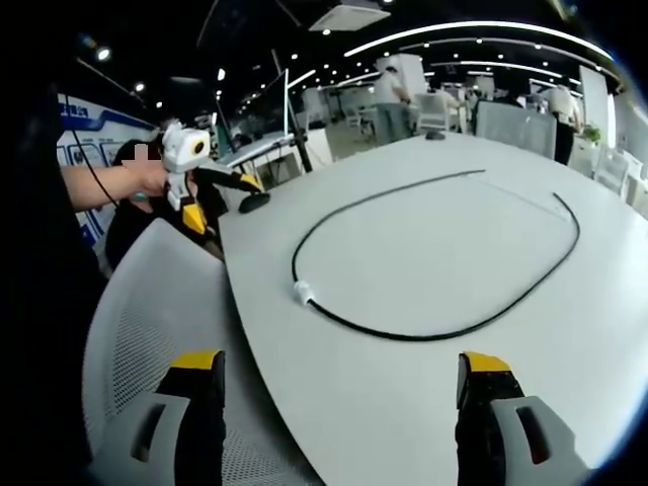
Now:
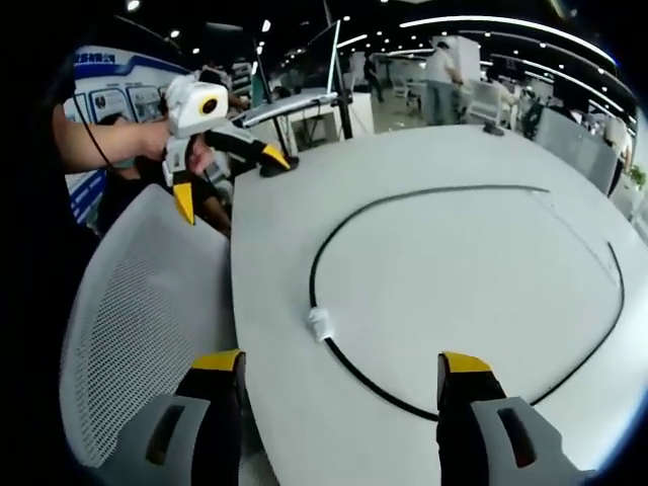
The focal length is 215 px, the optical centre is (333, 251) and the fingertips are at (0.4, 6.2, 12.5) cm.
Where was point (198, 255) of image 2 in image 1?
[201, 273]
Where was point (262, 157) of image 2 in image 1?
[241, 184]
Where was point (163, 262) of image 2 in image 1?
[171, 283]
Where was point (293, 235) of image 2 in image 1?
[274, 245]
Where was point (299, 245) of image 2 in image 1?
[280, 250]
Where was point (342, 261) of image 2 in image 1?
[319, 255]
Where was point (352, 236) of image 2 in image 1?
[324, 237]
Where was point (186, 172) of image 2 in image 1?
[190, 198]
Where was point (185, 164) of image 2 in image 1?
[187, 192]
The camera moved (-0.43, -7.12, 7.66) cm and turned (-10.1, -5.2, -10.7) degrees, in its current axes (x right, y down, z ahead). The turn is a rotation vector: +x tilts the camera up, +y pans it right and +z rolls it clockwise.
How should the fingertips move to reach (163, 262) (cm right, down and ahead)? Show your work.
In image 1: (171, 283)
Lens distortion: too large to triangulate
Estimated depth ≈ 21.4 cm
Right of the camera ≈ -22.0 cm
Down from the camera ≈ 1.4 cm
From the fingertips = (right, down, depth) - fingertips = (-22.0, 1.4, 21.4) - (0.4, 6.2, 12.5) = (-22.4, -4.8, 8.9) cm
Is that point where the fingertips would close? no
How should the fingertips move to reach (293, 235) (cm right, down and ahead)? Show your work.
In image 1: (274, 245)
Lens distortion: small
Without the rotation = (274, 245) rotated by (10.1, 5.2, 10.7) degrees = (299, 198)
Disparity in y = 198 - 235 = -37 px
Pixels from centre = 198 - 251 = -53 px
Depth = (focal length · move down - pixels from centre · move ahead) / disparity = (215 · (-7.12) - (-53) · 7.66) / (-37) = (-1530.8 - (-405.98)) / (-37) = -1124.82 / (-37) = 30.4 cm
Right of the camera ≈ -5.8 cm
Down from the camera ≈ -2.3 cm
From the fingertips = (right, down, depth) - fingertips = (-5.8, -2.3, 30.4) - (0.4, 6.2, 12.5) = (-6.2, -8.5, 17.9) cm
Is that point where the fingertips would close? no
